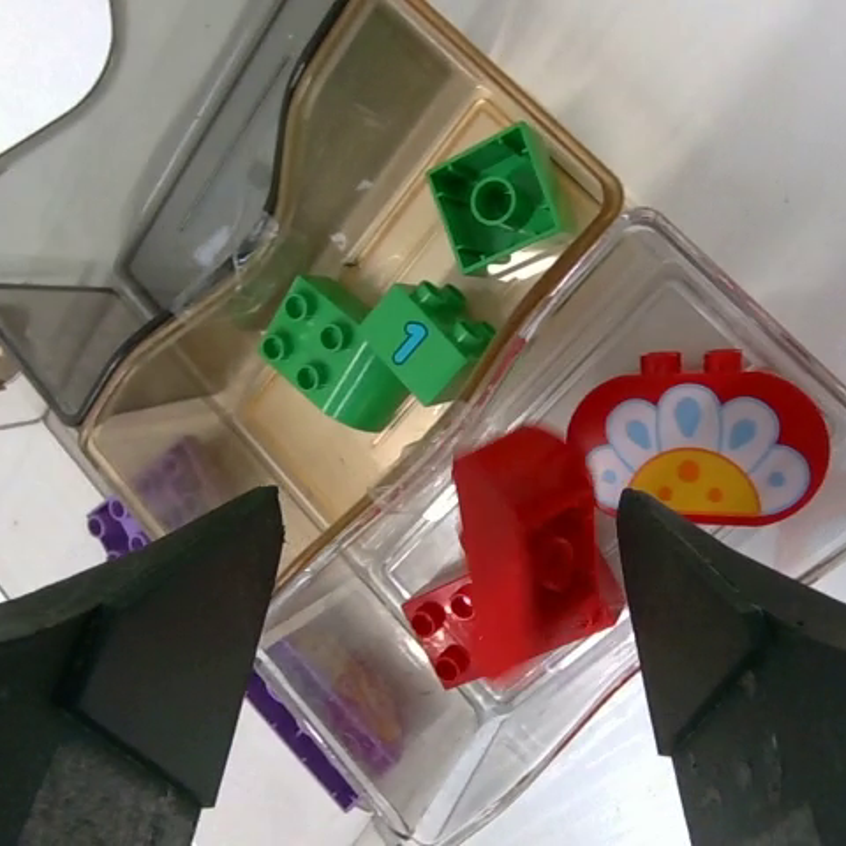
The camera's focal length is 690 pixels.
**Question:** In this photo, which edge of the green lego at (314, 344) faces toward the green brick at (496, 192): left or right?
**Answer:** Right

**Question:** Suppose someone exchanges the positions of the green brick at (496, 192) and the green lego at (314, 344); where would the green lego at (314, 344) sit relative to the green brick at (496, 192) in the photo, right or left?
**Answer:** Right

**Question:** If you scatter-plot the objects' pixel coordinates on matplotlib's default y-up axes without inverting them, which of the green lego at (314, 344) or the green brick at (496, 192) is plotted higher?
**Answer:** The green lego

